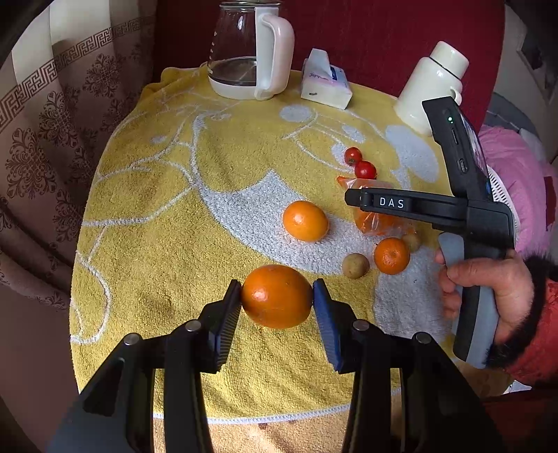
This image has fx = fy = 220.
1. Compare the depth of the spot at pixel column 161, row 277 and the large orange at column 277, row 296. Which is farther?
the spot at pixel column 161, row 277
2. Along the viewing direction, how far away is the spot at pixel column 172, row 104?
28.9 centimetres
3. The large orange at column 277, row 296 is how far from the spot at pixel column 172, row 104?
35.7 centimetres
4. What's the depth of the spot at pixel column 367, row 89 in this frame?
42.1 centimetres
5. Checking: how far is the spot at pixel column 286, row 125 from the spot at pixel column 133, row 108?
57.9 centimetres
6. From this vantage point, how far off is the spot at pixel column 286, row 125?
29.3 centimetres
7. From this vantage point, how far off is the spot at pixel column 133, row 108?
50.2 centimetres
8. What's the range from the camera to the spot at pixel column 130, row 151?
22.7 centimetres
